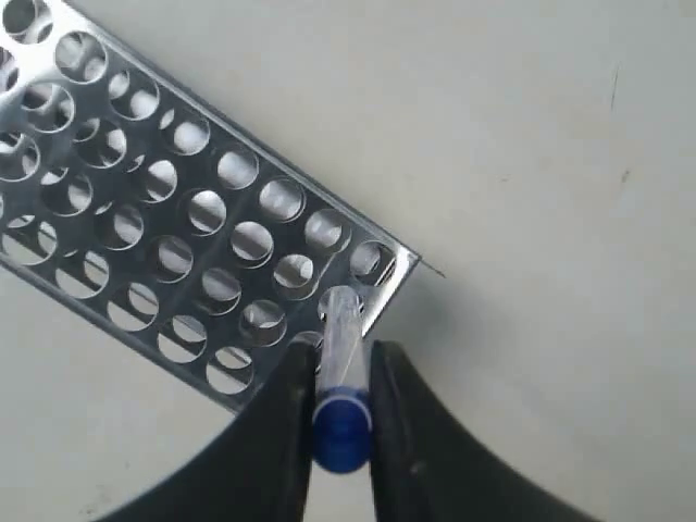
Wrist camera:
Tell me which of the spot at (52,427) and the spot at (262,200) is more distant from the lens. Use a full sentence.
Seen from the camera, of the spot at (52,427) and the spot at (262,200) the further one is the spot at (52,427).
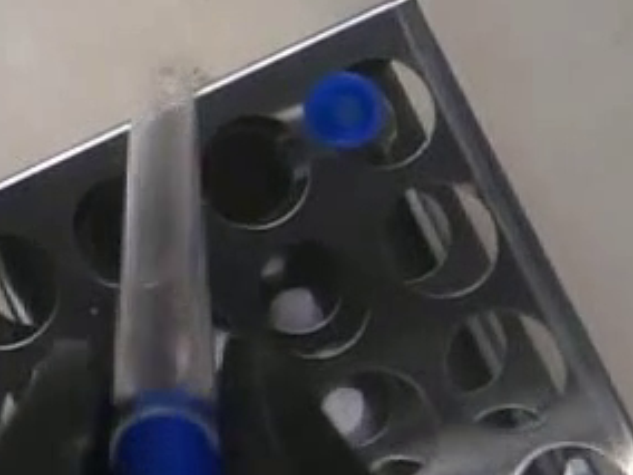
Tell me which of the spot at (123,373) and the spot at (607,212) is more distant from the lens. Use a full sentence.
Seen from the camera, of the spot at (123,373) and the spot at (607,212) the further one is the spot at (607,212).
